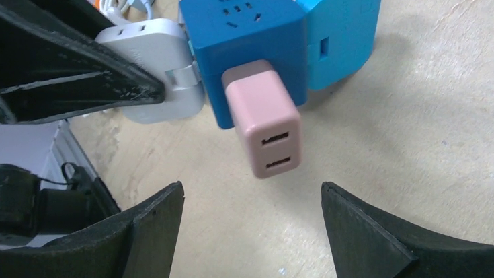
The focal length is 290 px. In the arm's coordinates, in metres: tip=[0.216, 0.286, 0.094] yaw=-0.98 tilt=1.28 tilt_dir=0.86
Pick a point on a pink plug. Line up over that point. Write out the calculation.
Pink plug: at (265, 115)
Going straight down, the gripper lands at: (326, 207)
Error right in the picture ≈ 0.031 m, after correcting for the viewing angle (in raw pixels, the point is left of the landing spot)
Error up in the picture ≈ 0.024 m
Picture right, in the arm's axes = (cos(yaw), sin(yaw)) = (cos(-0.98), sin(-0.98)) = (0.557, -0.830)
Picture up, in the arm's axes = (-sin(yaw), cos(yaw)) = (0.830, 0.557)
Move = error right · picture right + error up · picture up = 0.031 · (0.557, -0.830) + 0.024 · (0.830, 0.557) = (0.037, -0.012) m
New position = tip + move = (0.216, 0.286) + (0.037, -0.012) = (0.253, 0.274) m
Length of the move = √(0.037² + (-0.012)²) = 0.039 m
Lined up before moving (within 0.02 m)? 0.039 ≥ 0.02, so no
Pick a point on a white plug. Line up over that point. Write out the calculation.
White plug: at (148, 42)
Going straight down, the gripper lands at: (326, 207)
Error right in the picture ≈ -0.029 m
Error up in the picture ≈ 0.077 m
Picture right, in the arm's axes = (cos(yaw), sin(yaw)) = (cos(-0.98), sin(-0.98)) = (0.557, -0.830)
Picture up, in the arm's axes = (-sin(yaw), cos(yaw)) = (0.830, 0.557)
Move = error right · picture right + error up · picture up = -0.029 · (0.557, -0.830) + 0.077 · (0.830, 0.557) = (0.048, 0.067) m
New position = tip + move = (0.216, 0.286) + (0.048, 0.067) = (0.264, 0.353) m
Length of the move = √(0.048² + 0.067²) = 0.082 m
Lined up before moving (within 0.02 m)? 0.082 ≥ 0.02, so no
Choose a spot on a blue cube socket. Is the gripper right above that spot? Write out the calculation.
Blue cube socket: at (245, 18)
Going straight down, the gripper lands at: (326, 207)
Error right in the picture ≈ 0.020 m, after correcting for the viewing angle (in raw pixels, the point is left of the landing spot)
Error up in the picture ≈ 0.079 m
Picture right, in the arm's axes = (cos(yaw), sin(yaw)) = (cos(-0.98), sin(-0.98)) = (0.557, -0.830)
Picture up, in the arm's axes = (-sin(yaw), cos(yaw)) = (0.830, 0.557)
Move = error right · picture right + error up · picture up = 0.020 · (0.557, -0.830) + 0.079 · (0.830, 0.557) = (0.077, 0.027) m
New position = tip + move = (0.216, 0.286) + (0.077, 0.027) = (0.293, 0.313) m
Length of the move = √(0.077² + 0.027²) = 0.082 m
Lined up (within 0.02 m)? 0.082 ≥ 0.02, so no
